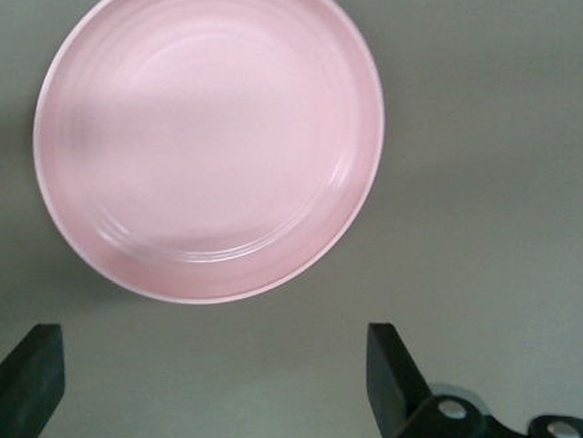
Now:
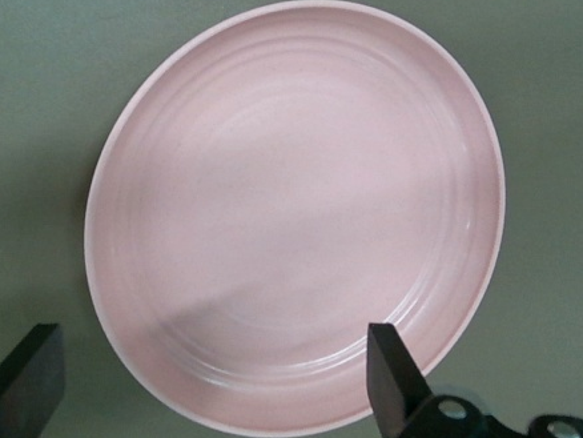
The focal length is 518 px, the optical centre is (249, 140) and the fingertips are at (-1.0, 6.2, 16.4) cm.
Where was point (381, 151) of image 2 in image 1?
[291, 98]
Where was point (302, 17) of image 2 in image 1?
out of view
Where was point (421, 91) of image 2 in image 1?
[331, 55]
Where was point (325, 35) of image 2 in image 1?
out of view
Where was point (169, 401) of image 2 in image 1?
[109, 274]
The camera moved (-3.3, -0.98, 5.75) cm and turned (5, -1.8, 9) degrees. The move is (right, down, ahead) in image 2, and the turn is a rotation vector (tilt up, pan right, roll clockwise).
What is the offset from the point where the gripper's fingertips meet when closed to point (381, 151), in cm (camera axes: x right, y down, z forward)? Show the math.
In image 1: (291, 98)
Lens distortion: small
With the camera's turn undone = (291, 98) rotated by (-5, 1.8, -9) degrees = (304, 136)
Shift in x = 304 - 381 = -77 px
Pixels from centre = 304 - 249 = 55 px
Depth = (focal length · move right - pixels from centre · move ahead) / shift = (518 · (-3.3) - 55 · 5.75) / (-77) = (-1709.4 - 316.25) / (-77) = -2025.65 / (-77) = 26.3 cm
Right of the camera = (x - centre x) · depth / focal length = (381 - 249) · 26.3 / 518 = 6.7 cm
Down from the camera = (y - centre y) · depth / focal length = (151 - 140) · 26.3 / 518 = 0.6 cm
From the fingertips = (right, down, depth) - fingertips = (6.7, 0.6, 26.3) - (-1.0, 6.2, 16.4) = (7.7, -5.6, 9.9) cm
Between the fingers? no
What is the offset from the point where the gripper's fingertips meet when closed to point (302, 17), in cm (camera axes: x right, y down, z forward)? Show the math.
In image 1: out of view, so can't triangulate
Estimated depth ≈ 22.0 cm
Right of the camera = (x - centre x) · depth / focal length = (302 - 249) · 22.0 / 518 = 2.3 cm
Down from the camera = (y - centre y) · depth / focal length = (17 - 140) · 22.0 / 518 = -5.2 cm
From the fingertips = (right, down, depth) - fingertips = (2.3, -5.2, 22.0) - (-1.0, 6.2, 16.4) = (3.3, -11.4, 5.6) cm
Between the fingers? no
